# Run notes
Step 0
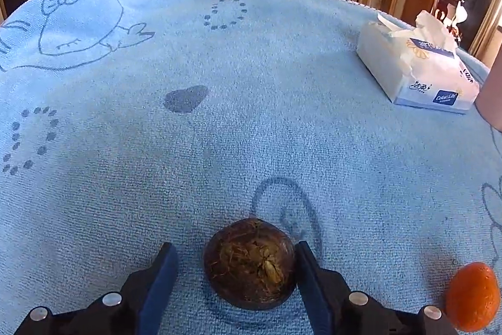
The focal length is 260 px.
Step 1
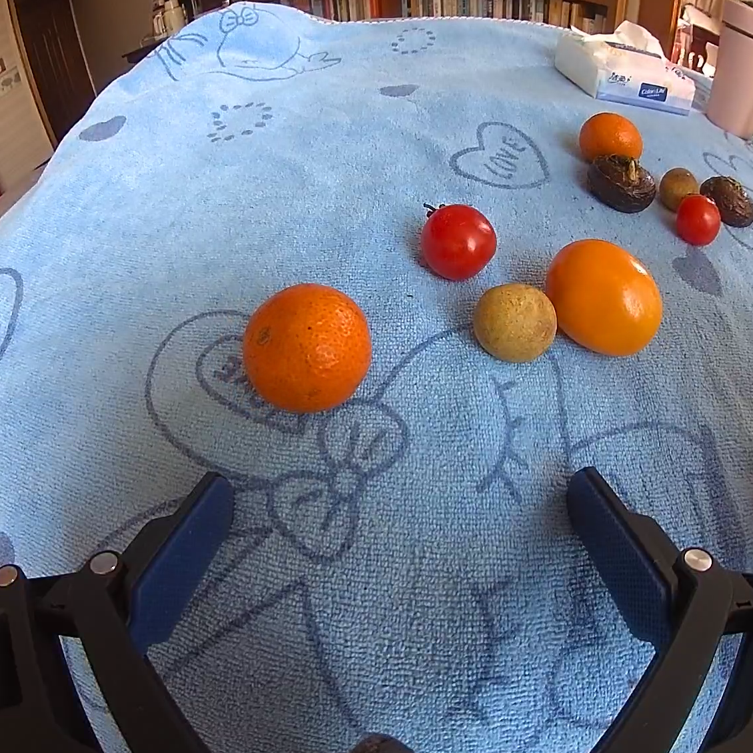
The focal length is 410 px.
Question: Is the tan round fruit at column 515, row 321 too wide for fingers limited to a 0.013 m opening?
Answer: yes

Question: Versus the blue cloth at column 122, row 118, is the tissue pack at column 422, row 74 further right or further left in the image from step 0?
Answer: right

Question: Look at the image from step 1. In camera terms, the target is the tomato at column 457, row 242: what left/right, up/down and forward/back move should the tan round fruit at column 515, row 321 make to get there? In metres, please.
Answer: 0.014 m left, 0.031 m up and 0.024 m forward

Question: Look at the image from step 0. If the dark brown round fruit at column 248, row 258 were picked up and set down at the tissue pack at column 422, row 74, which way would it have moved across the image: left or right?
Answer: right

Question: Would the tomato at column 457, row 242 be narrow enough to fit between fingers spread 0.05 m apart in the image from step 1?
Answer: yes

